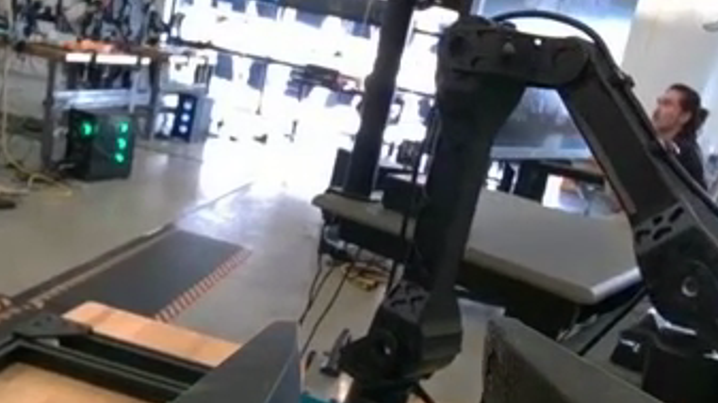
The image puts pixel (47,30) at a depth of 15.2 ft.
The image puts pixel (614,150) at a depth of 1.7 ft.
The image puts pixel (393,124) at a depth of 3.8 ft.
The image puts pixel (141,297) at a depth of 9.6 ft.
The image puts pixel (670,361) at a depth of 1.5 ft.
